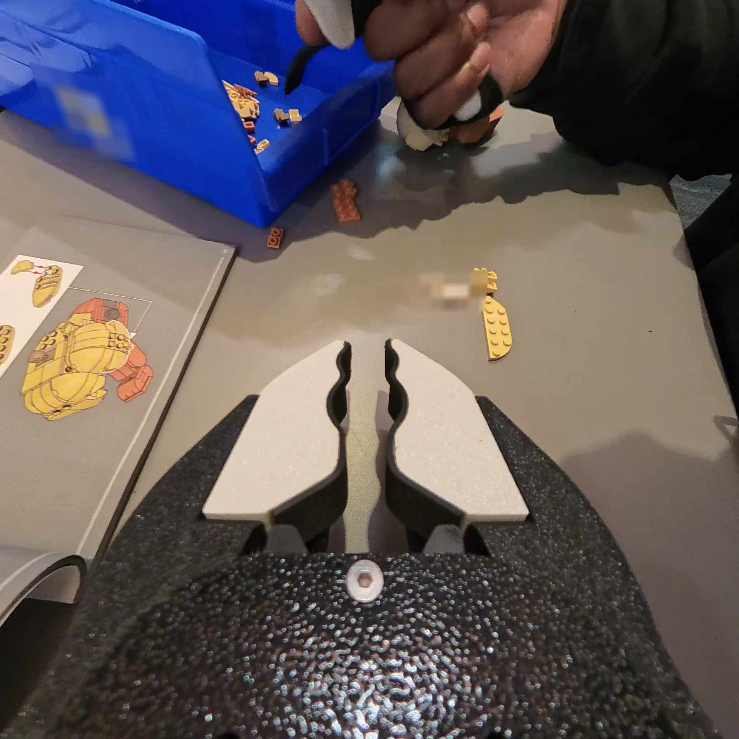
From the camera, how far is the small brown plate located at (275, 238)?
21.2 cm

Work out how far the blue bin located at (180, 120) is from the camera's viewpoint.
16.7 cm

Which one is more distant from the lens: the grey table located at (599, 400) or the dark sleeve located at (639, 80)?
the dark sleeve

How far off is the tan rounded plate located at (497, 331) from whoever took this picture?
19.8 cm

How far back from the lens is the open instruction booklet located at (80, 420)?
15.0 cm

